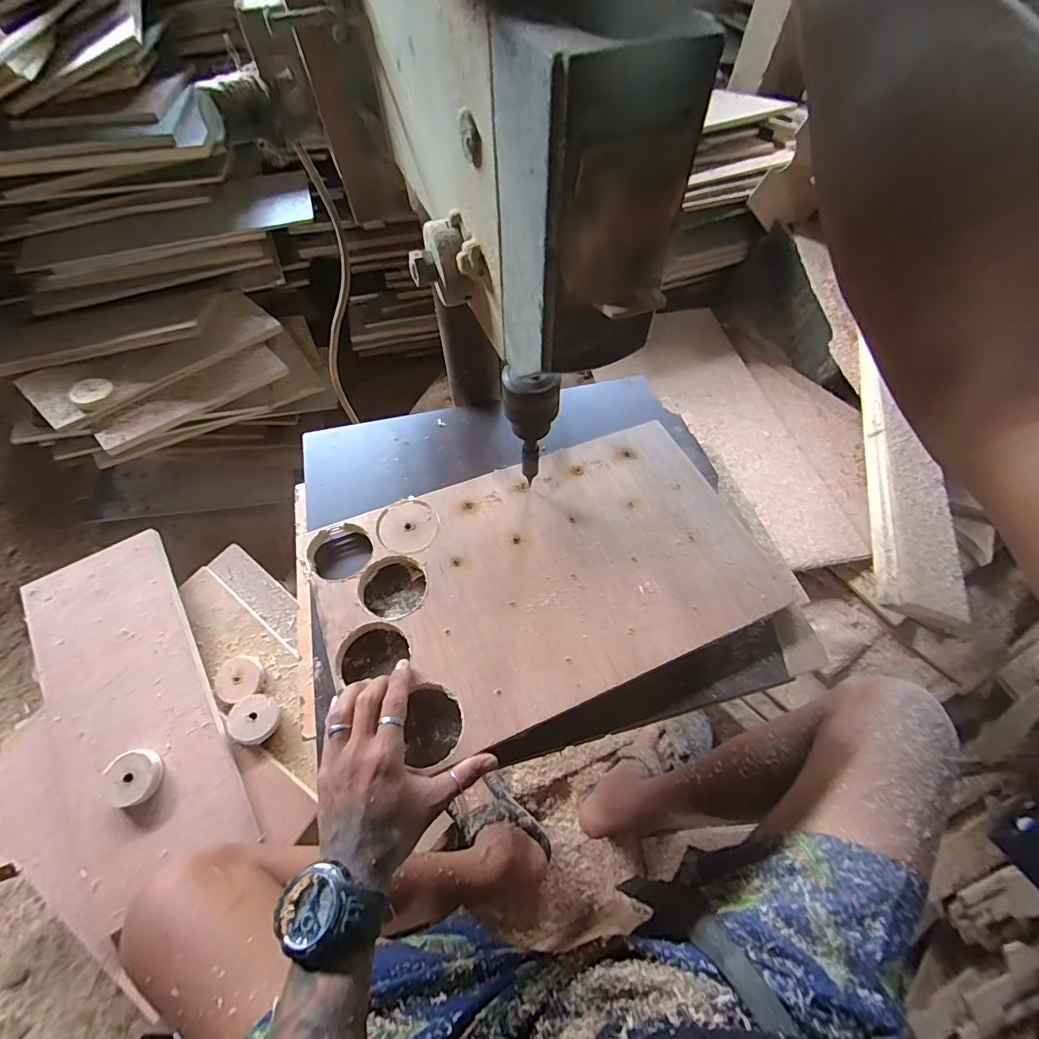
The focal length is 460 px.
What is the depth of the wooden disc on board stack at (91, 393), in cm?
79.5
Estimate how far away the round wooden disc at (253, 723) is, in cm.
64.2
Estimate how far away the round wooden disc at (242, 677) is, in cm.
66.8
